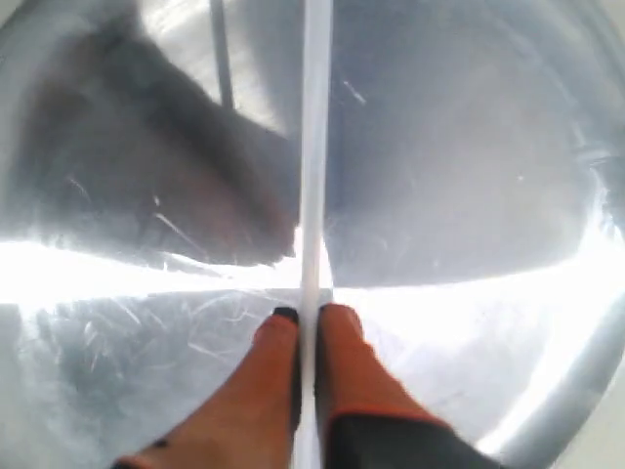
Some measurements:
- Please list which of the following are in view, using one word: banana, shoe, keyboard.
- None
- 10 cm: is the plate at (469,147) farther than that from the camera? True or false?
- true
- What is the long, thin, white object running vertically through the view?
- A thin rod or straw
- is pixel (149,385) further away than 11 cm from cam
True or false?
- true
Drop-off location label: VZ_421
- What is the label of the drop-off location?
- The label of the drop-off location is VZ_421.
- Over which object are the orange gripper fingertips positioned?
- A shiny metal dish
- I'd like the distance from the camera to pixel (152,94). Use cm.
- Pixel (152,94) sits 15.6 cm from the camera.
